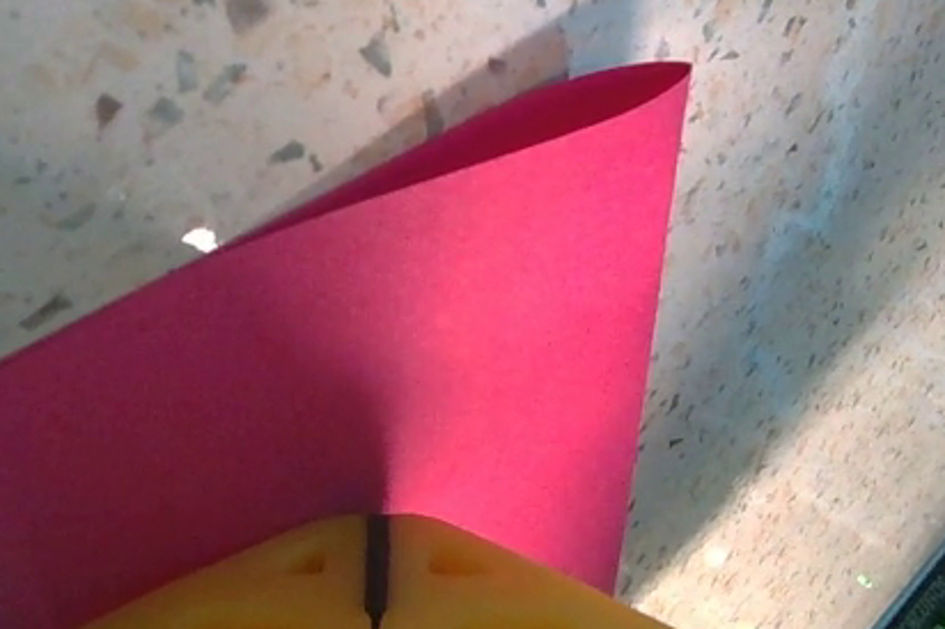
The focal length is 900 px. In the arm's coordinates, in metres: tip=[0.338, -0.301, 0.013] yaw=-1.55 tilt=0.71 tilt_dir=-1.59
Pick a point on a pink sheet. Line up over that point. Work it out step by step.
Pink sheet: pixel (423, 340)
Spot straight below the gripper: (360, 548)
Error right in the picture ≈ 0.005 m
Error up in the picture ≈ 0.027 m
Picture right, in the arm's axes = (cos(yaw), sin(yaw)) = (cos(-1.55), sin(-1.55)) = (0.021, -1.000)
Picture up, in the arm's axes = (-sin(yaw), cos(yaw)) = (1.000, 0.021)
Move = error right · picture right + error up · picture up = 0.005 · (0.021, -1.000) + 0.027 · (1.000, 0.021) = (0.027, -0.004) m
New position = tip + move = (0.338, -0.301) + (0.027, -0.004) = (0.365, -0.305) m
Length of the move = √(0.027² + (-0.004)²) = 0.027 m
Lined up before the move (within 0.02 m)? 0.027 ≥ 0.02, so no
